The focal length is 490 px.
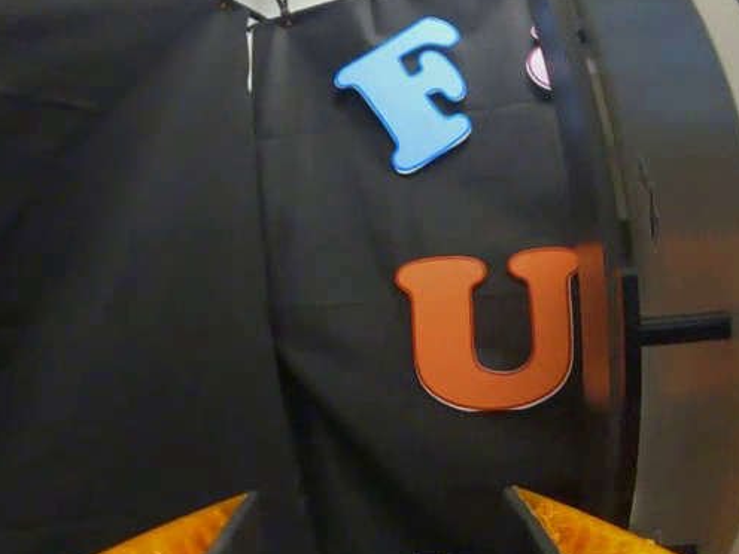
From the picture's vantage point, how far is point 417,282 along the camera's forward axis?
0.921 metres

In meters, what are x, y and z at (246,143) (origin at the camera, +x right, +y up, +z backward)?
(-0.255, 0.313, -0.928)

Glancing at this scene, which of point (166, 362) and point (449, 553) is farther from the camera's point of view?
point (449, 553)

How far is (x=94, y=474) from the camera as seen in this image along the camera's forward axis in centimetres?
57.7

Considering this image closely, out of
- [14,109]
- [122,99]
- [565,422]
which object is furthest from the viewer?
[565,422]

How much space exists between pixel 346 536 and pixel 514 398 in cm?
56.7

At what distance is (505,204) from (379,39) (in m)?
0.499

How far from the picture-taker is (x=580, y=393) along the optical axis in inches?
32.56

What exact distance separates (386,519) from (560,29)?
42.33 inches

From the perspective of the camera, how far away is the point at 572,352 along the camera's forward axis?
82.6cm

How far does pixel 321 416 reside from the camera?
3.232 feet

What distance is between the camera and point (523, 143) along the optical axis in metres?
0.851

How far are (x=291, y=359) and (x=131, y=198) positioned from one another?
0.502m

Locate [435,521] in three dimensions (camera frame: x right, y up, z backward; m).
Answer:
(0.141, -0.618, -0.924)

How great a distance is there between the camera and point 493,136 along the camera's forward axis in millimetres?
868

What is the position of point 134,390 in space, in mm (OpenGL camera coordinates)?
(-372, -198, -666)

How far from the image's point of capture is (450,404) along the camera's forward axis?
35.63 inches

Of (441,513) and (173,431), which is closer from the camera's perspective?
(173,431)

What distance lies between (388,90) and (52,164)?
25.99 inches

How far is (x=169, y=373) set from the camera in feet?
2.377

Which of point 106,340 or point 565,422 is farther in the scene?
point 565,422

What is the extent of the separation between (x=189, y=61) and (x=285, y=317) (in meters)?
0.629

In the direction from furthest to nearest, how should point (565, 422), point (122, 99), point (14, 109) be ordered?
point (565, 422) → point (122, 99) → point (14, 109)
